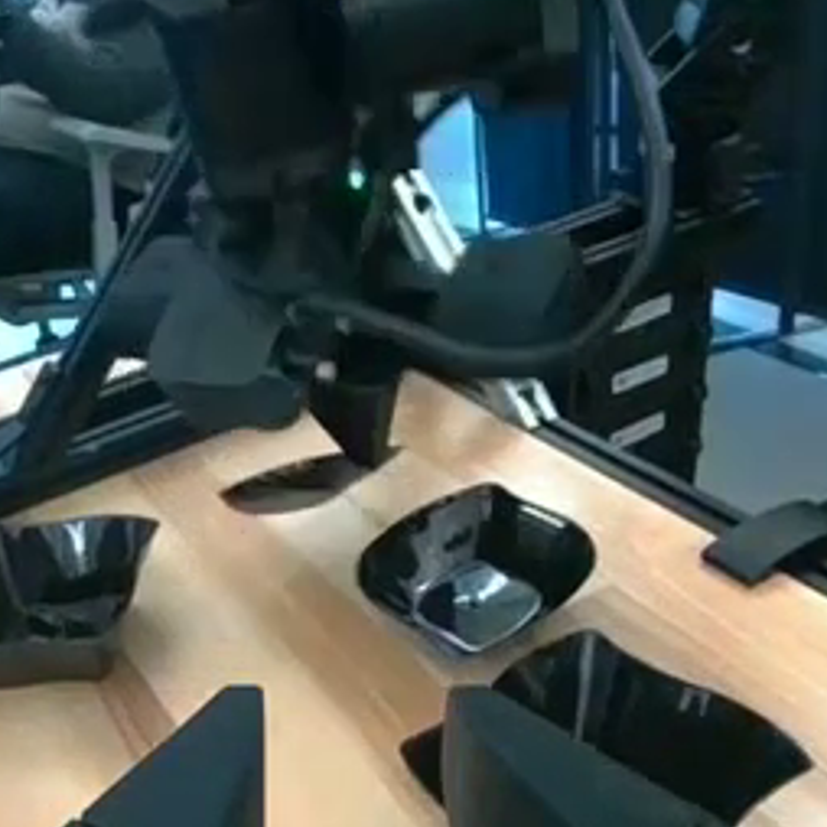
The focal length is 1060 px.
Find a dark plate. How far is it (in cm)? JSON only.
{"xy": [665, 727], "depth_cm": 33.0}
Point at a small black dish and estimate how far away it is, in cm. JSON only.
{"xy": [37, 594], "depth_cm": 46.8}
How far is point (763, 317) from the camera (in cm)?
225.7
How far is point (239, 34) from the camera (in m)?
0.320
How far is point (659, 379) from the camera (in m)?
0.713
